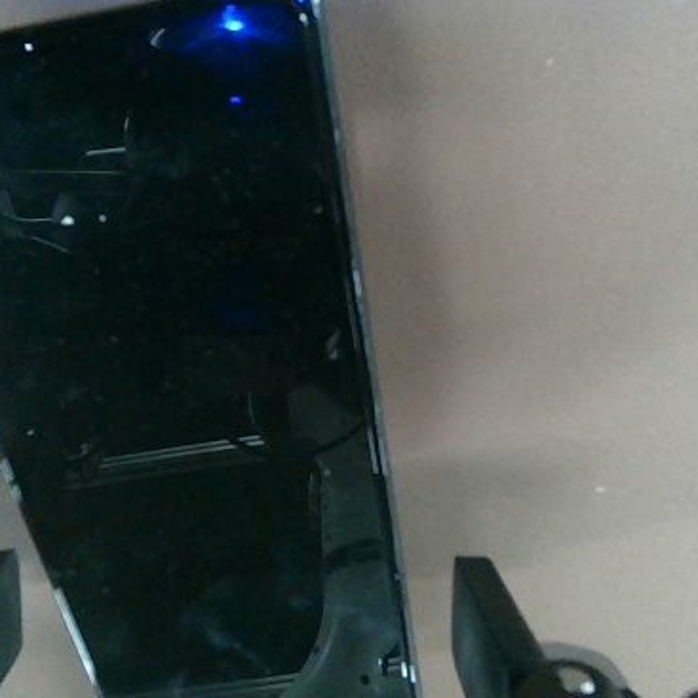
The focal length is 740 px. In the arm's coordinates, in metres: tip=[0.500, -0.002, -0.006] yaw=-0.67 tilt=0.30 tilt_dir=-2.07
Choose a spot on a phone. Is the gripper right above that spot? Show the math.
Phone: at (116, 179)
Where the gripper would land: (243, 573)
Offset right in the image ~ -0.015 m
Offset up in the image ~ 0.094 m
Image right, in the arm's axes = (cos(yaw), sin(yaw)) = (cos(-0.67), sin(-0.67)) = (0.784, -0.621)
Image up, in the arm's axes = (-sin(yaw), cos(yaw)) = (0.621, 0.784)
Move = offset right * image right + offset up * image up = -0.015 * (0.784, -0.621) + 0.094 * (0.621, 0.784) = (0.047, 0.083) m
Goal = tip + move = (0.500, -0.002) + (0.047, 0.083) = (0.547, 0.081) m
Distance to move = sqrt(0.047**2 + 0.083**2) = 0.095 m
Lined up (within 0.02 m)? 0.095 >= 0.02, so no
